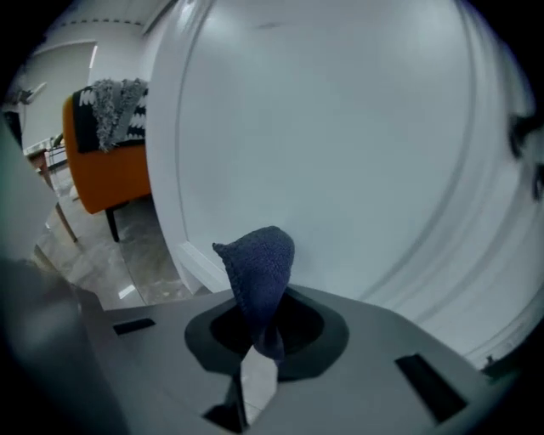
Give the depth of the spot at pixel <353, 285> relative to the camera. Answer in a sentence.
Relative to the camera, the spot at pixel <353, 285> sits at a depth of 67 mm.
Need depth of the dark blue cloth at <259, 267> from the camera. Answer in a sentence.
The camera sees the dark blue cloth at <259, 267> at a depth of 72 mm.
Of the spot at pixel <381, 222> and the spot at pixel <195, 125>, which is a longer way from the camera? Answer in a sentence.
Of the spot at pixel <381, 222> and the spot at pixel <195, 125>, the more distant from the viewpoint is the spot at pixel <195, 125>.
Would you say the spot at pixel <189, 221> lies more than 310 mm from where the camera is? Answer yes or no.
no
